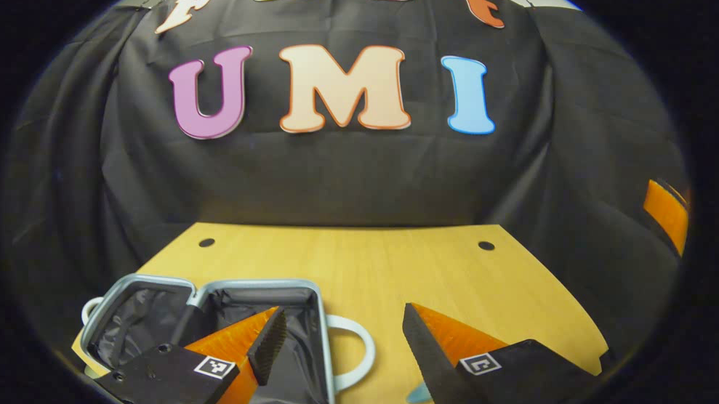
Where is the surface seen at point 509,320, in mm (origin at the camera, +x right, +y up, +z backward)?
(298, -251, -324)

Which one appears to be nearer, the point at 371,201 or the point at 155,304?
the point at 155,304

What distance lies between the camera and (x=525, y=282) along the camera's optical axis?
0.422 m

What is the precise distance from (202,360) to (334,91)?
617mm

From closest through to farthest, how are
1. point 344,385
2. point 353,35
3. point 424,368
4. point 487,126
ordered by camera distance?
1. point 424,368
2. point 344,385
3. point 353,35
4. point 487,126

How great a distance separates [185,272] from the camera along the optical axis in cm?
43.4

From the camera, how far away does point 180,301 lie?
294 mm

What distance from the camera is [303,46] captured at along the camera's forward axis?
46.8 cm

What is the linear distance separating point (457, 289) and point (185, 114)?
0.885 metres

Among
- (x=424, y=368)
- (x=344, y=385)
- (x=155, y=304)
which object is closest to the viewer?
(x=424, y=368)

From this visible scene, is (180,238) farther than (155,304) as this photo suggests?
Yes

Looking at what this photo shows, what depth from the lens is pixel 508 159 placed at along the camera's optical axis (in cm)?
65.9

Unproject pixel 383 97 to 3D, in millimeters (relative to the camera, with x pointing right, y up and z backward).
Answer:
(67, 312, -552)

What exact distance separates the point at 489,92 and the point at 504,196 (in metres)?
0.402

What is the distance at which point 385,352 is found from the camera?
0.288 m

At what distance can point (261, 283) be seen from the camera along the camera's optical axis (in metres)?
0.358

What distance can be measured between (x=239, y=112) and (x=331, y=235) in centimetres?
46.7

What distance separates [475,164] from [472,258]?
32.6cm

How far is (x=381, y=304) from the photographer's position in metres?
0.397

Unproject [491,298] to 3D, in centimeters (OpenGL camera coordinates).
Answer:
(27.9, -22.1, -39.0)

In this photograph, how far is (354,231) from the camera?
0.676 metres

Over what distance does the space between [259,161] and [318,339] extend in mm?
520
